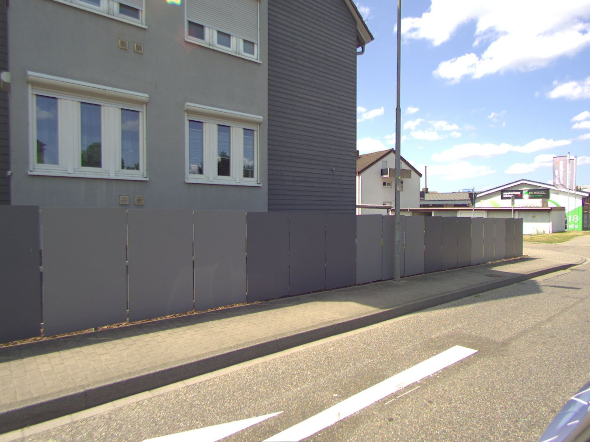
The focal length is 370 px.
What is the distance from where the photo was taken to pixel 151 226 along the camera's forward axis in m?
4.80

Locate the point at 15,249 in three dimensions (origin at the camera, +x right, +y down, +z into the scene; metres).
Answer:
(-2.98, 0.29, 3.86)

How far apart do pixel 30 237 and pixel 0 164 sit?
3.35 m

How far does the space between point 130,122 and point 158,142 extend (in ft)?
2.08

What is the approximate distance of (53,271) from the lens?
4088 mm

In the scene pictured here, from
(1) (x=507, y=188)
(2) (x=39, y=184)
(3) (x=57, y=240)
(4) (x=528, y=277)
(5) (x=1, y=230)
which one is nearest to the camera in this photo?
(5) (x=1, y=230)

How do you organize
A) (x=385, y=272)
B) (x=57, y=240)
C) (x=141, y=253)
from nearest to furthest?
1. (x=57, y=240)
2. (x=141, y=253)
3. (x=385, y=272)

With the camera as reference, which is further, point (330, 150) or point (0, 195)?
point (330, 150)

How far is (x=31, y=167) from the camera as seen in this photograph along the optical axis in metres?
5.55

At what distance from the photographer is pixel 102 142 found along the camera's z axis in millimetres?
6203

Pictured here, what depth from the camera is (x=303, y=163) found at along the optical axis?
1050 cm

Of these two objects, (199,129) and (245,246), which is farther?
(199,129)

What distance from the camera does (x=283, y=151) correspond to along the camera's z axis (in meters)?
10.1

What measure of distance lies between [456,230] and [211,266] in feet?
25.3

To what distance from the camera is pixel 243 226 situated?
5.75 meters

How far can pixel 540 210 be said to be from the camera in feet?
112

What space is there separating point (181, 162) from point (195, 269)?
105 inches

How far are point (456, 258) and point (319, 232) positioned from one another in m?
5.51

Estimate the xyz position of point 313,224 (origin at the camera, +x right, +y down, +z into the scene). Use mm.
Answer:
(345, 58, 6725)

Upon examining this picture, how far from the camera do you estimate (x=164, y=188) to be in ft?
22.3

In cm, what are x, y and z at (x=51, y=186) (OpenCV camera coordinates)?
(-383, -52, 569)

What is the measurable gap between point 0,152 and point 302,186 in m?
6.86

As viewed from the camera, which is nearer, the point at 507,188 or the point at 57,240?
the point at 57,240
